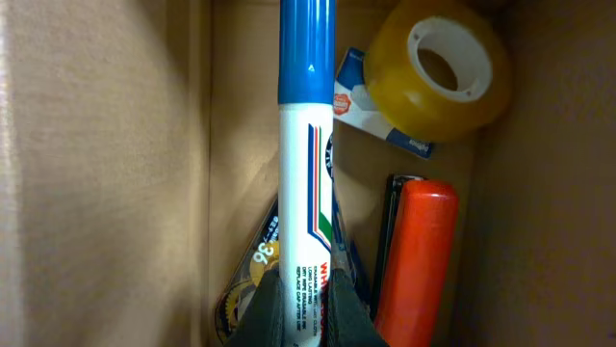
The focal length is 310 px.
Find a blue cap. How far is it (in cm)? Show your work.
Location: (306, 14)
Endpoints: (280, 51), (334, 52)
Apparent size = sqrt((334 - 280)**2 + (52 - 51)**2) = 54 px
True size ~ 1.4 cm
Depth = focal length * true size / apparent size = 310 * 1.4 / 54 = 8.0 cm
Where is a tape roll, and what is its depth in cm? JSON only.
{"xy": [437, 66], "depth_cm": 13.9}
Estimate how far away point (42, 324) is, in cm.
7.0
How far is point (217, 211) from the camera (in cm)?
16.4
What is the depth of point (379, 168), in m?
0.15
